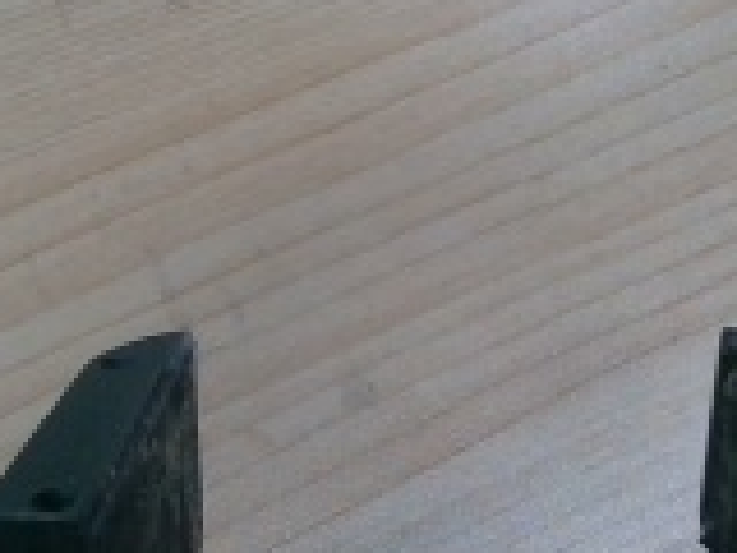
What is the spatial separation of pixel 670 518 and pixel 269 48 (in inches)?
4.37

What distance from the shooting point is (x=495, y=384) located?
147 millimetres

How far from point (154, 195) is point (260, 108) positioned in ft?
0.084

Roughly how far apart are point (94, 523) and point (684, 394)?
0.323ft

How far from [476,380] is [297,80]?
6.9cm

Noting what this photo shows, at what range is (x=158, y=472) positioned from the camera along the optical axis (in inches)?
3.46

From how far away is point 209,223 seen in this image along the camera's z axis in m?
0.168

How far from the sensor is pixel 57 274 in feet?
0.539

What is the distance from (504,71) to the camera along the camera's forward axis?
0.596 ft

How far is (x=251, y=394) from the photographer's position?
0.489ft

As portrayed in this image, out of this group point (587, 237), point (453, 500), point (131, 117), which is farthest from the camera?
point (131, 117)

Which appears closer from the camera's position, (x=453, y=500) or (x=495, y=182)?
(x=453, y=500)

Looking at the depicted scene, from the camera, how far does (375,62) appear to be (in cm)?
18.6

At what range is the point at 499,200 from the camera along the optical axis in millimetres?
166

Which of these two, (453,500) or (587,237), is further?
(587,237)

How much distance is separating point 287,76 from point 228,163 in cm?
2.2

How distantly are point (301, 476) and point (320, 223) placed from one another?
1.76 inches

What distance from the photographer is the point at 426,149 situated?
6.82 inches

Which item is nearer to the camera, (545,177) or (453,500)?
(453,500)

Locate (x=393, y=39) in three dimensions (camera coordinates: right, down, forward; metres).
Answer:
(0.005, -0.044, 0.189)

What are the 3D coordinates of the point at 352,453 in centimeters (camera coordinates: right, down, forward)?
(-0.2, 2.6, 14.2)

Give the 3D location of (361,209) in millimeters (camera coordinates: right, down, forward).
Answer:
(-1, -11, 167)

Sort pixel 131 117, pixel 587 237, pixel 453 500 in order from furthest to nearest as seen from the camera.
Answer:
pixel 131 117 → pixel 587 237 → pixel 453 500
